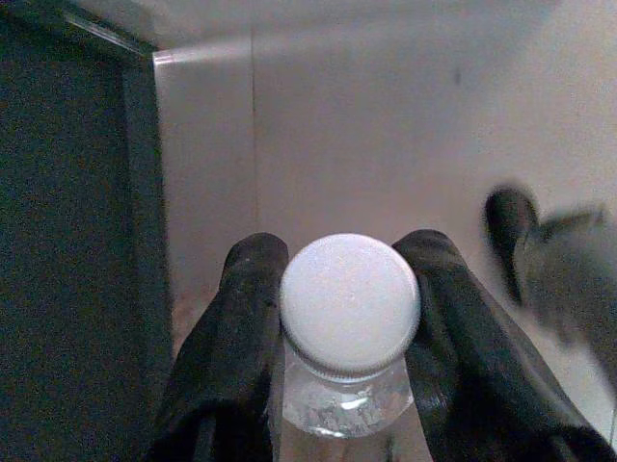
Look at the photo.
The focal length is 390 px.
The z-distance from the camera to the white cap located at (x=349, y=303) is 3.0 in.
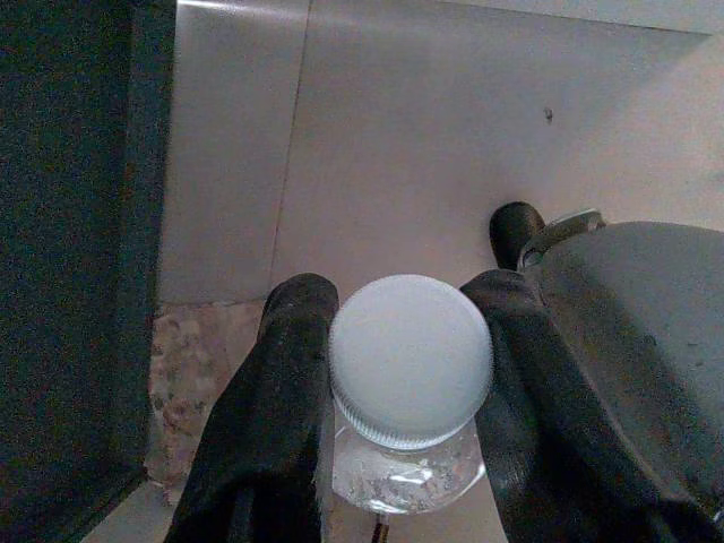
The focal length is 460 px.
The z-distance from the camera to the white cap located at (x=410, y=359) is 3.0 in.
